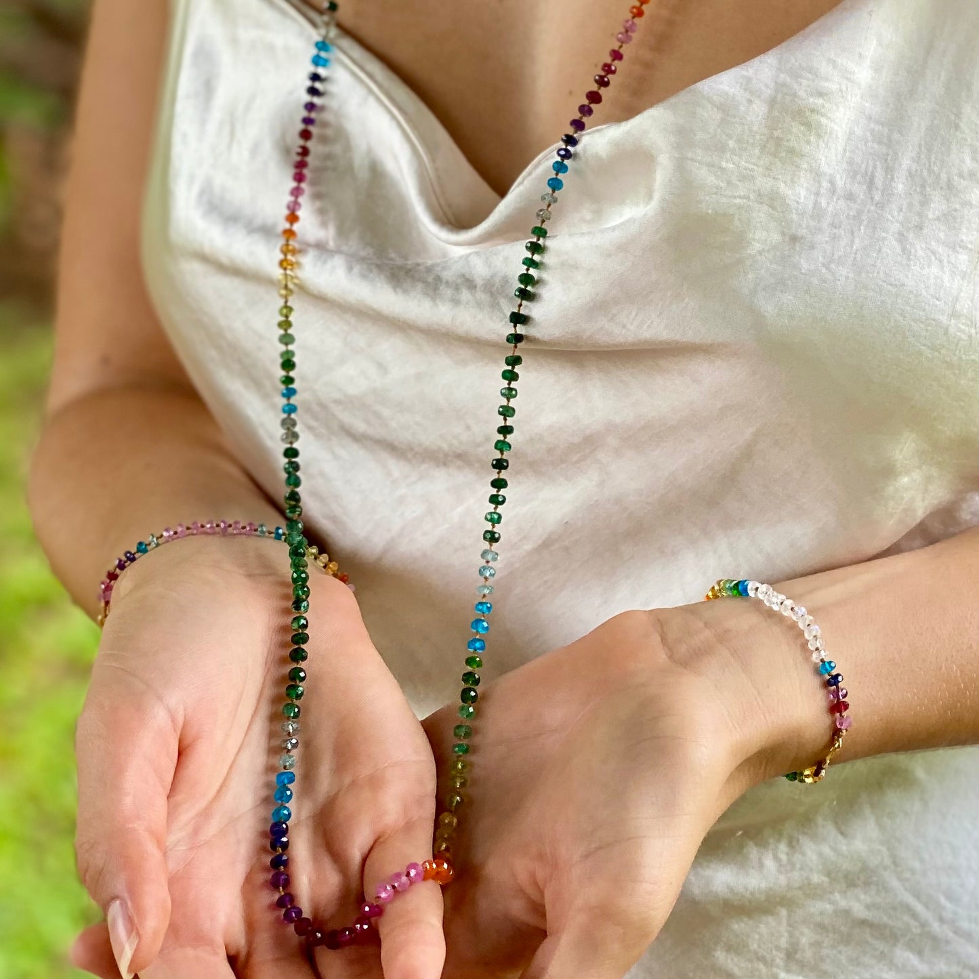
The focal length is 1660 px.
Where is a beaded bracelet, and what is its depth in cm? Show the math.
Pixel: (204, 530)
Edges: (106, 573), (335, 561)
Size in pixels = √((335 - 106)² + (573 - 561)²) = 229 px
Actual size ≈ 6.0 cm
Depth = focal length × actual size / size in pixels = 1660 × 6.0 / 229 = 43.5 cm
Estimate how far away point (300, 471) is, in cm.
45.9
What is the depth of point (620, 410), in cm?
41.5
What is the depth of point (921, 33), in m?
0.382
